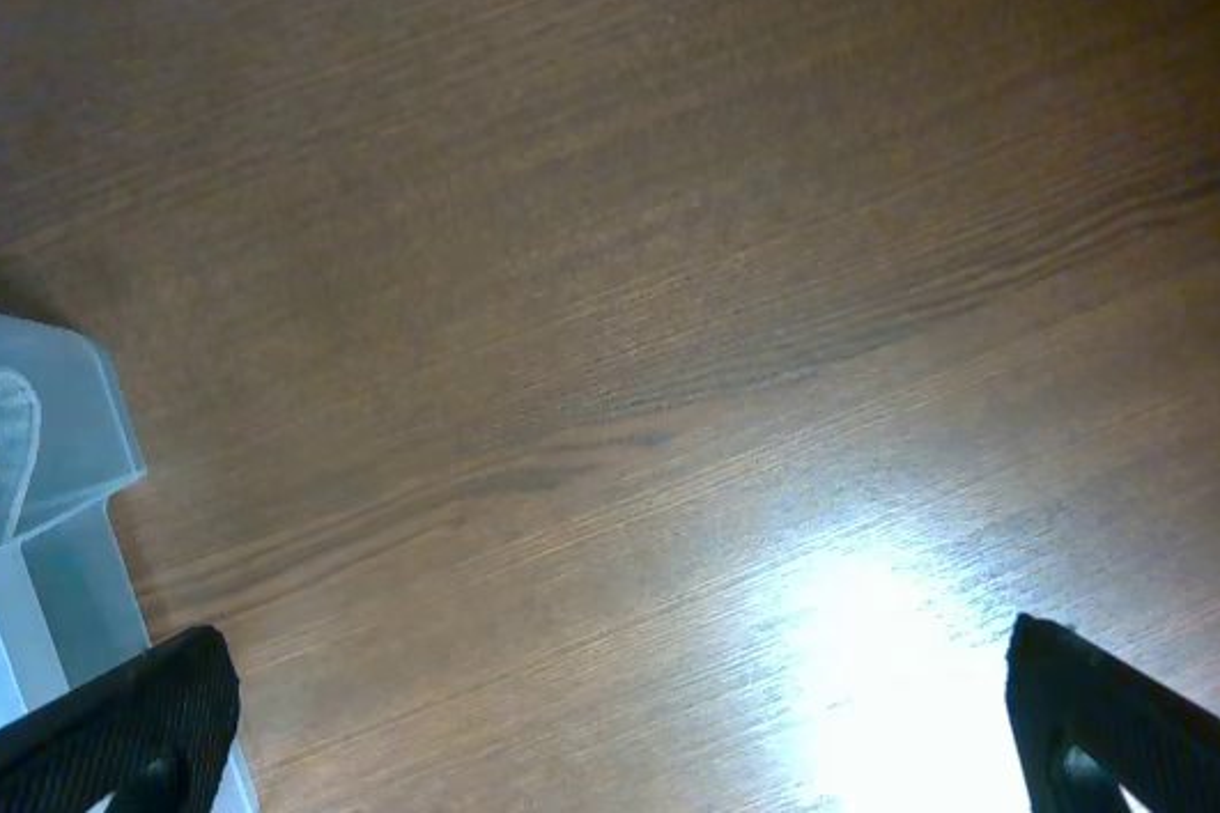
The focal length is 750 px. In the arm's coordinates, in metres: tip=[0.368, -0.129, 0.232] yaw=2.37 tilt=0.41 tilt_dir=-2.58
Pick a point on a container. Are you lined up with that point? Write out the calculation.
Container: pixel (33, 605)
Going straight down, the gripper lands at: (537, 457)
Gap right in the picture ≈ -0.145 m
Gap up in the picture ≈ -0.030 m
Picture right, in the arm's axes = (cos(yaw), sin(yaw)) = (cos(2.37), sin(2.37)) = (-0.717, 0.697)
Picture up, in the arm's axes = (-sin(yaw), cos(yaw)) = (-0.697, -0.717)
Move = gap right × picture right + gap up × picture up = -0.145 × (-0.717, 0.697) + (-0.030) × (-0.697, -0.717) = (0.125, -0.080) m
Target = tip + move = (0.368, -0.129) + (0.125, -0.080) = (0.493, -0.209) m
Length of the move = √(0.125² + (-0.080)²) = 0.148 m
Lined up (within 0.02 m)? 0.148 ≥ 0.02, so no
